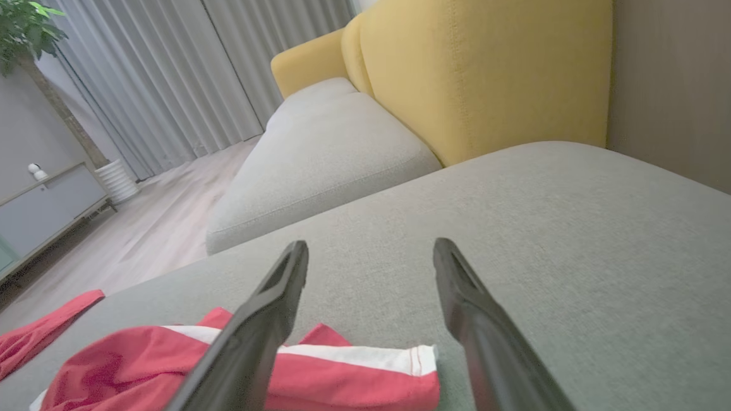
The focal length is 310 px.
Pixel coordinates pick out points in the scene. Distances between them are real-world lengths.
The direct distance between the spot at pixel (149, 134) and the spot at pixel (342, 52) works out to 8.2 feet.
The distance between the lens and the spot at pixel (42, 312) is 4.7 feet.
The spot at pixel (53, 107) sits 9.0 feet from the camera.
